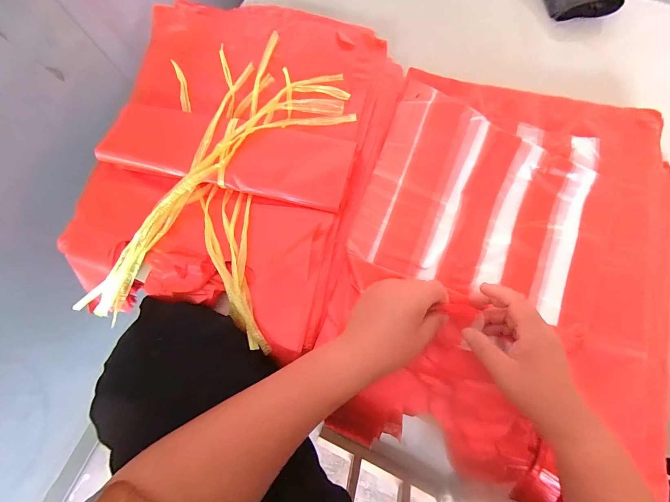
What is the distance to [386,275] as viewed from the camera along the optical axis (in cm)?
39.1

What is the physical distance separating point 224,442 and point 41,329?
79.8 centimetres

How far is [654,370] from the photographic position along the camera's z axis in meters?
0.368

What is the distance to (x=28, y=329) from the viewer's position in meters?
0.717

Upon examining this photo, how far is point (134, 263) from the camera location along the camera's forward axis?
42.9 cm

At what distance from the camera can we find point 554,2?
52.8 centimetres

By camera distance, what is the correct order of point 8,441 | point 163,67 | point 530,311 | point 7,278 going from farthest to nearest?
point 8,441, point 7,278, point 163,67, point 530,311

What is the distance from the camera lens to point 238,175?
432 mm

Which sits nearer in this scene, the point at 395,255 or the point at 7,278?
the point at 395,255

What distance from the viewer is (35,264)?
73.2 centimetres

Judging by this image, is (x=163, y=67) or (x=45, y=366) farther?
(x=45, y=366)

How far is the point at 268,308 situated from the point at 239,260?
0.075m

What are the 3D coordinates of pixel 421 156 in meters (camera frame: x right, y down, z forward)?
(0.121, -0.132, 0.435)

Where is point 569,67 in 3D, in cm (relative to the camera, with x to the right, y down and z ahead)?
(39.1, -30.7, 51.8)

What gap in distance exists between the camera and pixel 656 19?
0.520 m

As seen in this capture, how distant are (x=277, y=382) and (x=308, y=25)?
555 mm

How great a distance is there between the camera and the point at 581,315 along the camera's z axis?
0.387m

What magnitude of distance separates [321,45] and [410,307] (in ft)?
1.466

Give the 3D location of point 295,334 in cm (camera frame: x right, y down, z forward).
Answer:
(-4.9, 10.5, 38.8)

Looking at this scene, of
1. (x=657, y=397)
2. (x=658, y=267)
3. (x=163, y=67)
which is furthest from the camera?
(x=163, y=67)

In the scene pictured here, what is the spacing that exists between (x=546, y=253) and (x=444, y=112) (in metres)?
0.233

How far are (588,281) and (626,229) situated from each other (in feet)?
0.297

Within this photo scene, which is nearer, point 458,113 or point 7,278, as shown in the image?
point 458,113
